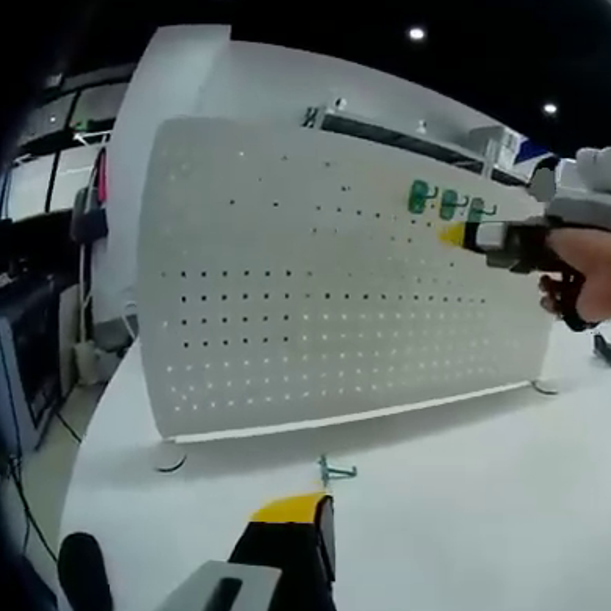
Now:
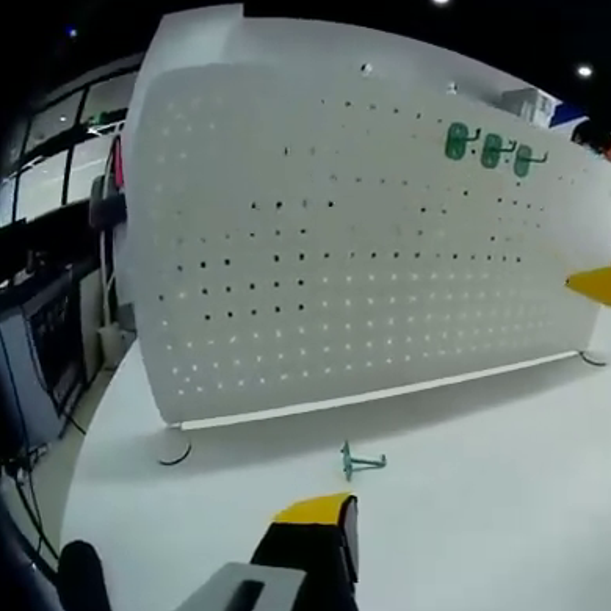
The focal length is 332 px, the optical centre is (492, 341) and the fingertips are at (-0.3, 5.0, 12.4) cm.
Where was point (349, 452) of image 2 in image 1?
[326, 463]
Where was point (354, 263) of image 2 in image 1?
[330, 303]
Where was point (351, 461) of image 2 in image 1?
[328, 470]
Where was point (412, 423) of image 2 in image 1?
[384, 443]
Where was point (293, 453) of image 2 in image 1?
[278, 465]
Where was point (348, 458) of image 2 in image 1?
[325, 468]
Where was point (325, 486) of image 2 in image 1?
[302, 489]
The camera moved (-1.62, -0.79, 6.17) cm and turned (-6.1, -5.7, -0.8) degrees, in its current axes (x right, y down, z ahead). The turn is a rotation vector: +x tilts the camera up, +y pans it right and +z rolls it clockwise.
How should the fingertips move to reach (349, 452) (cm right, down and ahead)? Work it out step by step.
Same point in image 1: (326, 463)
Lens distortion: too large to triangulate
Estimated depth: about 27.4 cm
Right of the camera: about -13.2 cm
Down from the camera: about 10.2 cm
Offset = (right, down, depth) - fingertips = (-13.2, 10.2, 27.4) - (-0.3, 5.0, 12.4) = (-12.9, 5.2, 15.0) cm
Is that point where the fingertips would close? no
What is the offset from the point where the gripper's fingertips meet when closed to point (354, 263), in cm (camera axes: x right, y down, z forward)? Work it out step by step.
Same point in image 1: (330, 303)
Lens distortion: too large to triangulate
Estimated depth: about 31.4 cm
Right of the camera: about -14.2 cm
Down from the camera: about -8.0 cm
Offset = (right, down, depth) - fingertips = (-14.2, -8.0, 31.4) - (-0.3, 5.0, 12.4) = (-13.9, -13.0, 19.0) cm
Is that point where the fingertips would close? no
